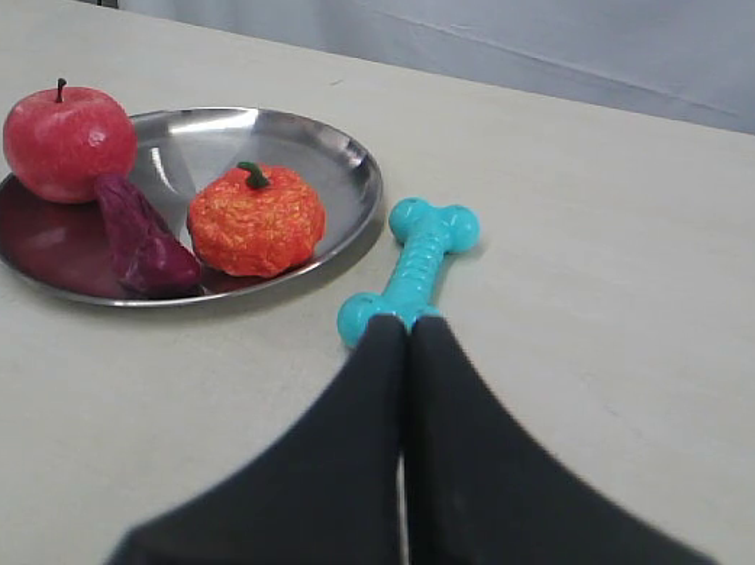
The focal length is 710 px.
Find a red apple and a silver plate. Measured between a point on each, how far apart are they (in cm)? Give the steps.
Red apple: at (68, 136), depth ≈ 46.2 cm
Silver plate: at (52, 245), depth ≈ 45.1 cm
Gap in the image plane ≈ 6.9 cm
Depth gap = 46.2 - 45.1 = 1.1 cm
Total distance = √(gap in the image plane² + depth gap²) = √(6.9² + 1.1²) = 7.0 cm
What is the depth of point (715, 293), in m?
0.44
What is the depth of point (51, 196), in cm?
47.7
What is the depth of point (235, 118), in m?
0.60
